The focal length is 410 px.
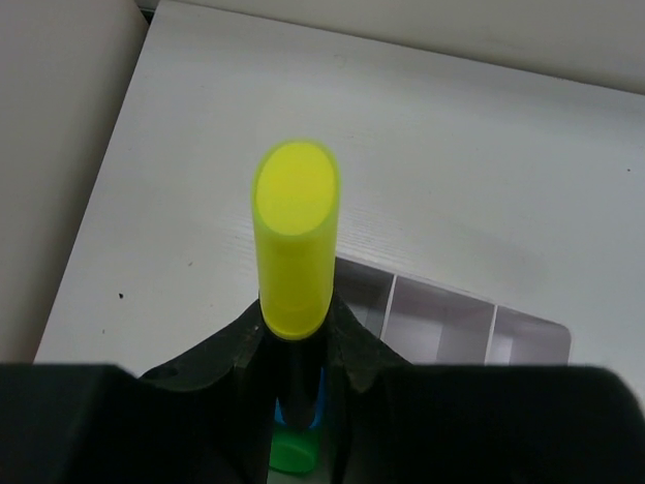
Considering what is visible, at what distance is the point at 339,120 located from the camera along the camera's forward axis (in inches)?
11.78

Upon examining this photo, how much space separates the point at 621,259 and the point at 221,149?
28.9 cm

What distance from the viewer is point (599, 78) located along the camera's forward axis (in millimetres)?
284

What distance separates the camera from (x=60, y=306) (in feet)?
0.94

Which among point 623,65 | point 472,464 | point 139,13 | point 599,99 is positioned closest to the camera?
point 472,464

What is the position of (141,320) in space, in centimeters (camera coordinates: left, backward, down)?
(12.9, -28.2, 5.5)

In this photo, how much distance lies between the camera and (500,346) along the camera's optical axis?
0.26 meters

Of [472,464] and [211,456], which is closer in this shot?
[472,464]

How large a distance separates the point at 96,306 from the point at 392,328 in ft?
0.69

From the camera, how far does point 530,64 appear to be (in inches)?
11.32

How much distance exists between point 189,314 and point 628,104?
0.34 metres

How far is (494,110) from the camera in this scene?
293mm

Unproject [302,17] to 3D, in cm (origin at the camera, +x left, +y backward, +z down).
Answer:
(1.5, -30.1, -16.7)

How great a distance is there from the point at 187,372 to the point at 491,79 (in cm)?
30.4

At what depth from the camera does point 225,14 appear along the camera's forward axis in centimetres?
31.8

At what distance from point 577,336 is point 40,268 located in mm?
378

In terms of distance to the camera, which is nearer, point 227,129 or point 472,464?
point 472,464

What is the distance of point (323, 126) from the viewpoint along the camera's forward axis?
0.982 ft

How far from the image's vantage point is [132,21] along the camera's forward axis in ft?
1.07

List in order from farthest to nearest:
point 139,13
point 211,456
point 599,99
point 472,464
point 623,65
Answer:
1. point 139,13
2. point 599,99
3. point 623,65
4. point 211,456
5. point 472,464

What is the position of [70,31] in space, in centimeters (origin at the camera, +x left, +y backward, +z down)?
(17.0, -27.1, -14.2)

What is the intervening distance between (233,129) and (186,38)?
0.09 metres
